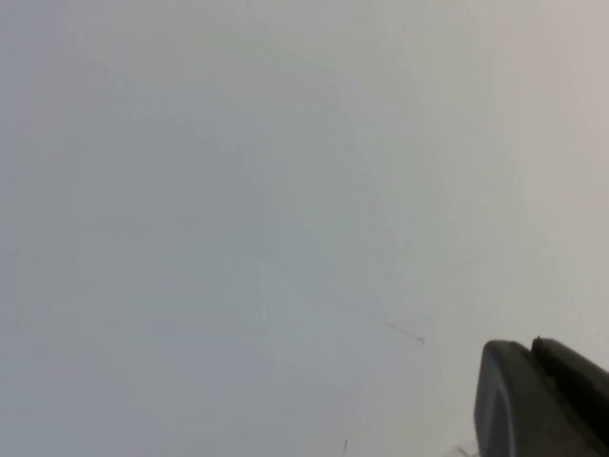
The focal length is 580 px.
Operator: What depth does the camera see the spot at pixel [468, 59] at?
Robot: The camera is 18.7 inches from the spot at pixel [468, 59].
Operator: I'd like the distance from the camera to the spot at pixel [476, 46].
Robot: Looks like 18.7 inches.
Operator: How much is the distance from the spot at pixel [6, 261] to the spot at pixel [105, 40]?
Robot: Just about 6.9 inches.
Operator: The spot at pixel [245, 39] is how far from the camera?
Robot: Roughly 16.9 inches from the viewpoint.
Operator: Give me the range from the camera to the spot at pixel [6, 261].
Robot: Maybe 16.9 inches.
Operator: How far from the camera would you say the spot at pixel [264, 47] is?
Robot: The camera is 17.1 inches from the spot at pixel [264, 47].
Operator: What depth would a depth sensor at the camera report for the spot at pixel [105, 40]?
Robot: 16.0 inches from the camera.
Operator: Camera distance of the spot at pixel [101, 39]?
Robot: Roughly 16.0 inches.
